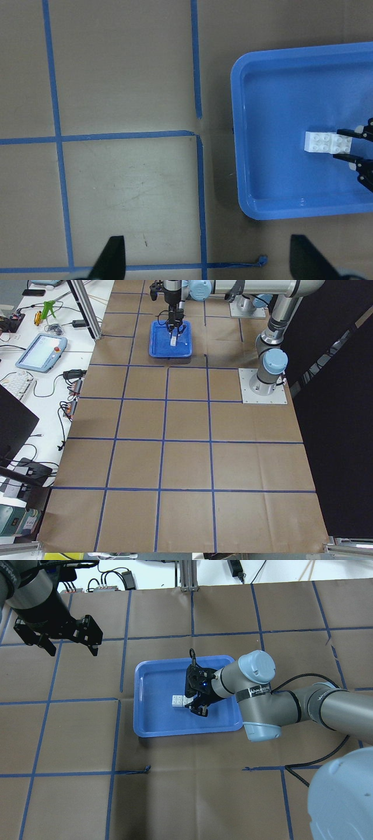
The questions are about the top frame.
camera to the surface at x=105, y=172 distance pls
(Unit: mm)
467 mm.

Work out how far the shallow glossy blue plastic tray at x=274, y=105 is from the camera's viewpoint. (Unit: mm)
446 mm.

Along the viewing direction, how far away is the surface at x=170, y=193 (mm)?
468 mm.

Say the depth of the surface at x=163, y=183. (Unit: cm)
47 cm.

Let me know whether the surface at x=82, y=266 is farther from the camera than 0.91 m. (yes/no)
No.

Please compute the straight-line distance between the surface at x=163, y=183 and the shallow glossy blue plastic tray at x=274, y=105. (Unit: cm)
23 cm.

